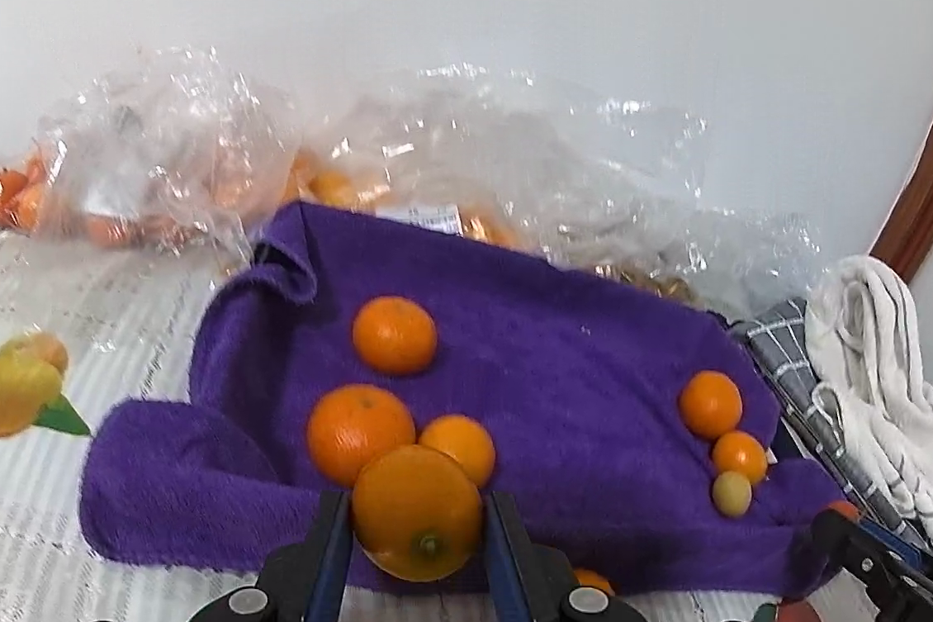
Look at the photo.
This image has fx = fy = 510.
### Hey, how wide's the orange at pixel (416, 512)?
approx. 0.029 m

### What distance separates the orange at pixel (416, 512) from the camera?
approx. 0.109 m

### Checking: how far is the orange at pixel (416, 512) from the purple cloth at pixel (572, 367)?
approx. 0.211 m

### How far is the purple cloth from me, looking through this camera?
approx. 0.295 m

